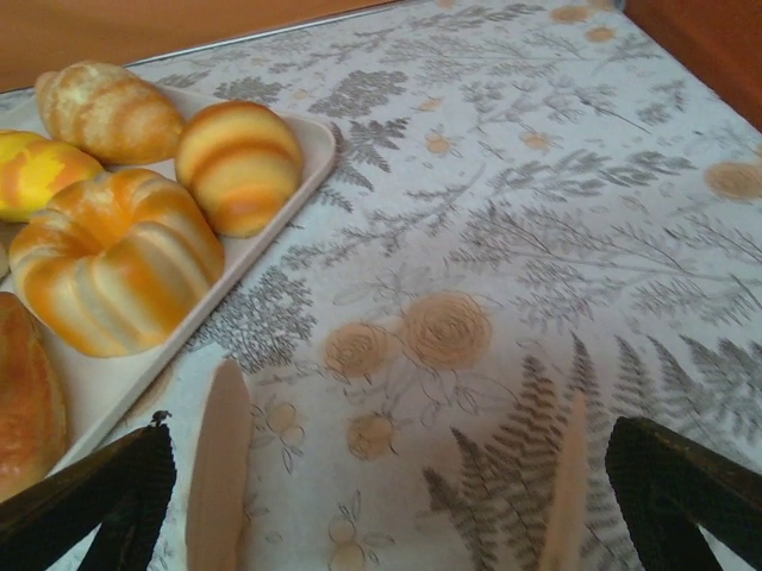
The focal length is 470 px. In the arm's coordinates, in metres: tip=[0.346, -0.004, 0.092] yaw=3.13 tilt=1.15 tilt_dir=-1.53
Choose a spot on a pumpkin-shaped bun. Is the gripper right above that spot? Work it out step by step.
Pumpkin-shaped bun: pixel (119, 256)
Where the gripper would land: (418, 530)
Offset right in the image ~ -0.117 m
Offset up in the image ~ 0.097 m
Image right, in the arm's axes = (cos(yaw), sin(yaw)) = (cos(3.13), sin(3.13)) = (-1.000, 0.012)
Image up, in the arm's axes = (-sin(yaw), cos(yaw)) = (-0.012, -1.000)
Move = offset right * image right + offset up * image up = -0.117 * (-1.000, 0.012) + 0.097 * (-0.012, -1.000) = (0.116, -0.098) m
Goal = tip + move = (0.346, -0.004) + (0.116, -0.098) = (0.462, -0.102) m
Distance to move = sqrt(0.116**2 + (-0.098)**2) = 0.152 m
Lined up (within 0.02 m)? 0.152 >= 0.02, so no
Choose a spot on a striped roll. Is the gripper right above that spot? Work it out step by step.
Striped roll: pixel (238, 161)
Where the gripper would land: (418, 530)
Offset right in the image ~ -0.079 m
Offset up in the image ~ 0.161 m
Image right, in the arm's axes = (cos(yaw), sin(yaw)) = (cos(3.13), sin(3.13)) = (-1.000, 0.012)
Image up, in the arm's axes = (-sin(yaw), cos(yaw)) = (-0.012, -1.000)
Move = offset right * image right + offset up * image up = -0.079 * (-1.000, 0.012) + 0.161 * (-0.012, -1.000) = (0.077, -0.162) m
Goal = tip + move = (0.346, -0.004) + (0.077, -0.162) = (0.423, -0.166) m
Distance to move = sqrt(0.077**2 + (-0.162)**2) = 0.179 m
Lined up (within 0.02 m)? 0.179 >= 0.02, so no
